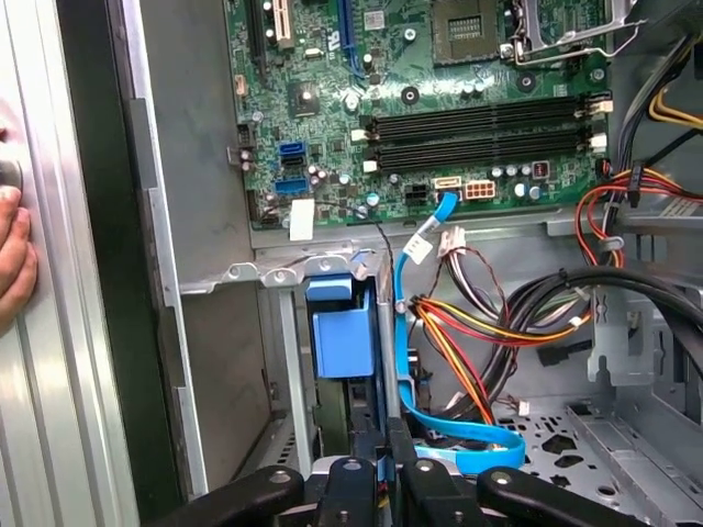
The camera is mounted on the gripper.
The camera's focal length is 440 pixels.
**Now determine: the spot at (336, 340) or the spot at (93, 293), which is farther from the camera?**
The spot at (93, 293)

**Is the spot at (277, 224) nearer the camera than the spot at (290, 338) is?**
No

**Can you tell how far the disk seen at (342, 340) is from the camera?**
17.0 centimeters

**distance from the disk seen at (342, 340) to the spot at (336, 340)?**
0.2 centimeters

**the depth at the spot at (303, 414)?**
18.0 centimeters

